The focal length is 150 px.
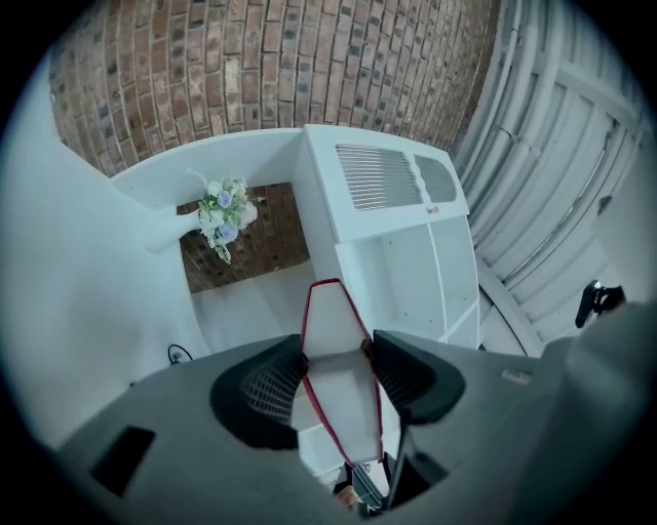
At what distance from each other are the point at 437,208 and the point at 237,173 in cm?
59.1

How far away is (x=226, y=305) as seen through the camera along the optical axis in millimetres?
844

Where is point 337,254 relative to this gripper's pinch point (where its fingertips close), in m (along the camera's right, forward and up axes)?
(0.004, 0.206, 0.063)

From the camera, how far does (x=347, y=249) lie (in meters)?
0.60

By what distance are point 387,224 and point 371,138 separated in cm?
25.3

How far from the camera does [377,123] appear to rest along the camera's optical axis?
1.831ft

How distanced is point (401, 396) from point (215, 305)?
1.11 m

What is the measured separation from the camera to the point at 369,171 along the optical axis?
0.35 metres

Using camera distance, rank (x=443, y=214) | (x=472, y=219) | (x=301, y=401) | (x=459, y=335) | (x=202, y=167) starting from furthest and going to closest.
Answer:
(x=472, y=219) → (x=459, y=335) → (x=301, y=401) → (x=443, y=214) → (x=202, y=167)

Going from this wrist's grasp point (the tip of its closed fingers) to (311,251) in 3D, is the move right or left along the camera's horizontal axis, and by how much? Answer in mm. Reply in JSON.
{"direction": "left", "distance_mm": 73}

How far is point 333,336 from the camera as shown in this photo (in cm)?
9.6

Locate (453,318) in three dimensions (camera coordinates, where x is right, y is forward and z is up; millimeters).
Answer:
(480, 497, -233)

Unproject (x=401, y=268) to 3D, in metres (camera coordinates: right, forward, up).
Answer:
(0.275, 0.574, -0.033)

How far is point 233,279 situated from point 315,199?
2.811ft

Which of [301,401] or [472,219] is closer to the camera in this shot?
[301,401]

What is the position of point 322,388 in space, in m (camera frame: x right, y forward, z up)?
(-0.006, 0.083, -0.083)

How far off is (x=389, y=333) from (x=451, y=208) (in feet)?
1.96

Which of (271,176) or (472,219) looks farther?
(472,219)

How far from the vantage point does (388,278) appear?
65.4 cm

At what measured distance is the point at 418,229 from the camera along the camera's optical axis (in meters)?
0.46

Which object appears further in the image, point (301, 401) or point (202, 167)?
point (301, 401)

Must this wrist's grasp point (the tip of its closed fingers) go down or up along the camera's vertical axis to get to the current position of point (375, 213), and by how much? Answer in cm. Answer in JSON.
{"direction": "up", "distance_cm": 15.7}

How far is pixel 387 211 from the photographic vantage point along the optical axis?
345 millimetres

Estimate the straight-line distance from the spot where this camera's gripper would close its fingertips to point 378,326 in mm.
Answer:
599

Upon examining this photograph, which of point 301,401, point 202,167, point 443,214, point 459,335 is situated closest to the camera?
point 202,167

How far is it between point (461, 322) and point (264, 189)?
0.98 m

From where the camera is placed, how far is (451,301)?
62.4 centimetres
